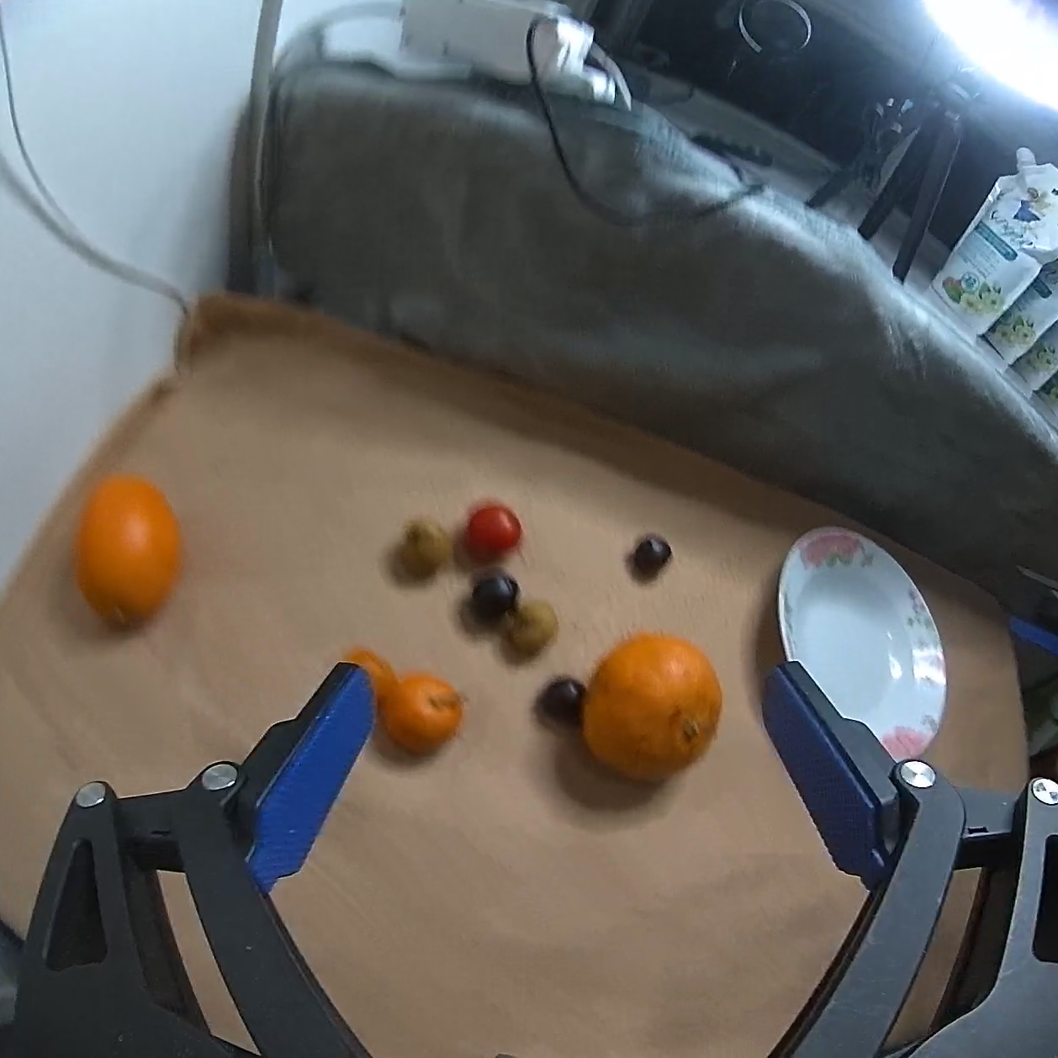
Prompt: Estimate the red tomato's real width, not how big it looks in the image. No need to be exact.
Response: 3 cm.

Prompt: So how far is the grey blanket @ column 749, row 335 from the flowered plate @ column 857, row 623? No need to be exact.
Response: 21 cm.

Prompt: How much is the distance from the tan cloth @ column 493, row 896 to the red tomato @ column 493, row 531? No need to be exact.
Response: 17 cm.

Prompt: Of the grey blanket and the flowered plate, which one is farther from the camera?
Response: The flowered plate.

